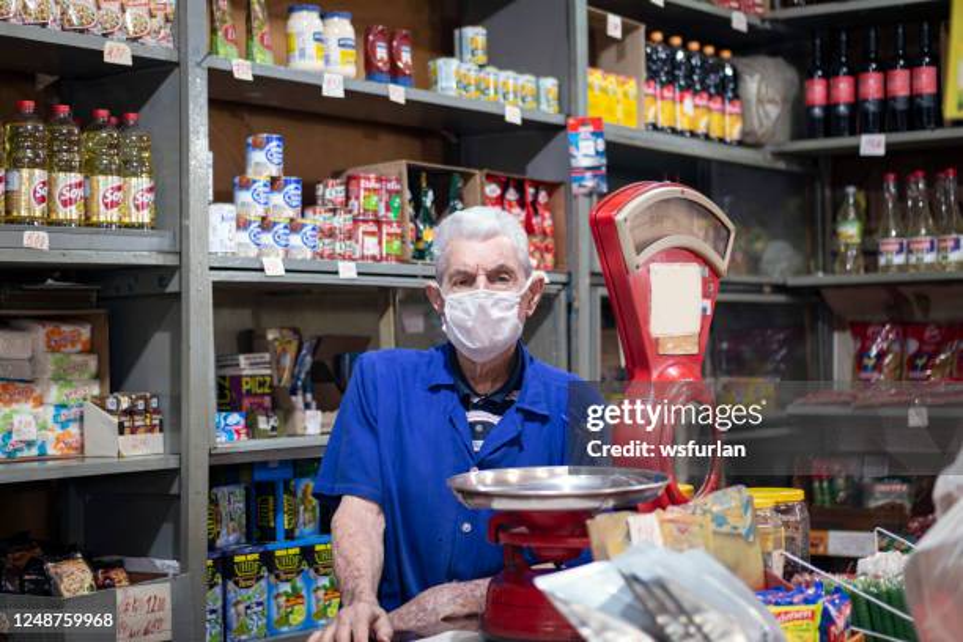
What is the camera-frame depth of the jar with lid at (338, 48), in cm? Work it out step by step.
Opposite edges: (341, 11), (344, 76)
Actual size across the view ~ 19.0 cm
Size in pixels = sqrt((344 - 341)**2 + (76 - 11)**2) = 65 px
Focal length ~ 1290 px
Distance from the camera = focal length * actual size / size in pixels = 1290 * 19.0 / 65 = 377.1 cm
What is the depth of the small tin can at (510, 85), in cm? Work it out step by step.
Opposite edges: (508, 70), (511, 104)
Actual size across the view ~ 11.4 cm
Size in pixels = sqrt((511 - 508)**2 + (104 - 70)**2) = 34 px
Distance from the camera = focal length * actual size / size in pixels = 1290 * 11.4 / 34 = 432.5 cm
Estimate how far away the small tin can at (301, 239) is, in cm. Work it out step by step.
Opposite edges: (302, 219), (303, 259)
Actual size across the view ~ 11.2 cm
Size in pixels = sqrt((303 - 302)**2 + (259 - 219)**2) = 40 px
Distance from the camera = focal length * actual size / size in pixels = 1290 * 11.2 / 40 = 361.2 cm
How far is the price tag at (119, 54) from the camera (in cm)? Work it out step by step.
Opposite edges: (103, 53), (132, 53)
Actual size across the view ~ 7.2 cm
Size in pixels = 132 - 103 = 29 px
Distance from the camera = focal length * actual size / size in pixels = 1290 * 7.2 / 29 = 320.3 cm
